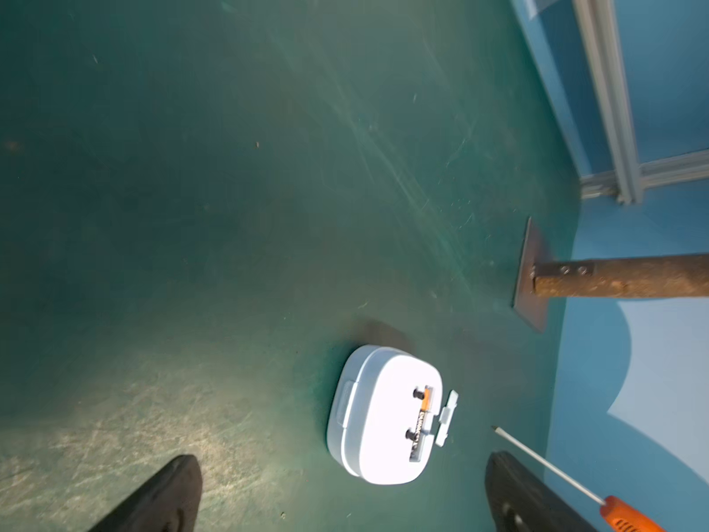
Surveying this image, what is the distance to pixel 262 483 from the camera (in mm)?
183

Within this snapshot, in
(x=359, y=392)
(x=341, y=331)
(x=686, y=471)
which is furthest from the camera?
(x=686, y=471)

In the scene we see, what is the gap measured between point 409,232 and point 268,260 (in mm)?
146

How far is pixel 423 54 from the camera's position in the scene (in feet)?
0.981

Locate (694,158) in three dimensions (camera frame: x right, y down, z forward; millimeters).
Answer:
(621, -183, 578)

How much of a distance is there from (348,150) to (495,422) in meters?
0.396

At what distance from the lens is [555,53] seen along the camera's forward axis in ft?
1.595

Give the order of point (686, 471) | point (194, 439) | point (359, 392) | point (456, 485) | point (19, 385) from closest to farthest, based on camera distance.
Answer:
point (19, 385) < point (194, 439) < point (359, 392) < point (456, 485) < point (686, 471)

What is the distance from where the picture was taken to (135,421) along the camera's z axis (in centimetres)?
14.0

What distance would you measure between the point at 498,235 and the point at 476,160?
103 millimetres

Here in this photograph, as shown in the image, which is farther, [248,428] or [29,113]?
[248,428]

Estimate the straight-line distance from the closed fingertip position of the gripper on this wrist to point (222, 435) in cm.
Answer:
11.3

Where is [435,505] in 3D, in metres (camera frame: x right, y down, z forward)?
(0.089, 0.248, 0.315)

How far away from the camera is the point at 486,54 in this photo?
385 millimetres

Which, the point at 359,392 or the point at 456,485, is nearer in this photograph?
the point at 359,392

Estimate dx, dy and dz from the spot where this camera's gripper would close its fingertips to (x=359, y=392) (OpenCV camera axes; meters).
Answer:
(0.006, 0.027, 0.111)

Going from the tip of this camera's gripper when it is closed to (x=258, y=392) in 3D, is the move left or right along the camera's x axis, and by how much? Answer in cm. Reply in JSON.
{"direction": "left", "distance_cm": 5.9}

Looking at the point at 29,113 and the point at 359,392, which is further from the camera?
the point at 359,392

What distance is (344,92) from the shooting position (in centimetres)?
23.2

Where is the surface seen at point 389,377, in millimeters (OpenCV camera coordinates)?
(25, 75, 208)

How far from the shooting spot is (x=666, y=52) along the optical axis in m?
0.478

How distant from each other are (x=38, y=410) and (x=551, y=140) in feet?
2.309

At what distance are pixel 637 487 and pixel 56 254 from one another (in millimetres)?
785

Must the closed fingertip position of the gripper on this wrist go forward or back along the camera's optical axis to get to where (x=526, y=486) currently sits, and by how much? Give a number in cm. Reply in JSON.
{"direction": "back", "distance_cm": 2.0}

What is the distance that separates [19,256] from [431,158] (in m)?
0.303

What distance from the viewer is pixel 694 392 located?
486 mm

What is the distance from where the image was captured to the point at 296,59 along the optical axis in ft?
0.672
